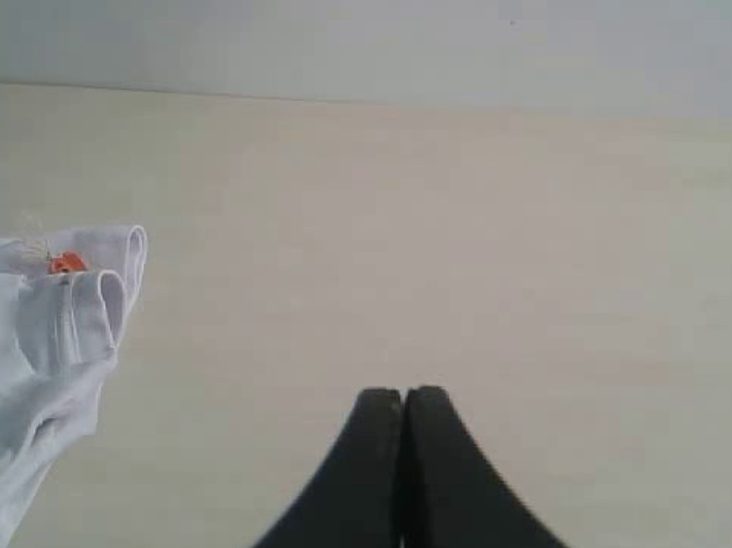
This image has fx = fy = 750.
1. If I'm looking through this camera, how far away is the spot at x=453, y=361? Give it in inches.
It's 16.1 inches away.
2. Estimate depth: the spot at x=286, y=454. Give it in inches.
13.8 inches or so.
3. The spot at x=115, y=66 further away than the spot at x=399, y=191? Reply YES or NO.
YES
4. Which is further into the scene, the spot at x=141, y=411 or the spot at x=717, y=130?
The spot at x=717, y=130 sits farther back.
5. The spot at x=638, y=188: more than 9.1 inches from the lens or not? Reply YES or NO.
YES
